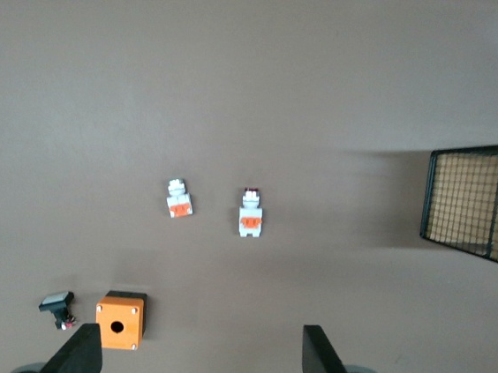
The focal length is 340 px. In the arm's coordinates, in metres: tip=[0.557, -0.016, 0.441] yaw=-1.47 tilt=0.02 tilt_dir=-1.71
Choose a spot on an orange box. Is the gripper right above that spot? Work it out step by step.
Orange box: at (121, 310)
Where the gripper would land: (213, 227)
Error right in the image ≈ -0.154 m
Error up in the image ≈ -0.128 m
Image right, in the arm's axes = (cos(yaw), sin(yaw)) = (cos(-1.47), sin(-1.47)) = (0.101, -0.995)
Image up, in the arm's axes = (-sin(yaw), cos(yaw)) = (0.995, 0.101)
Move = error right · image right + error up · image up = -0.154 · (0.101, -0.995) + (-0.128) · (0.995, 0.101) = (-0.143, 0.140) m
New position = tip + move = (0.557, -0.016) + (-0.143, 0.140) = (0.414, 0.124) m
Distance to move = √((-0.143)² + 0.140²) = 0.200 m
Lined up (within 0.02 m)? 0.200 ≥ 0.02, so no
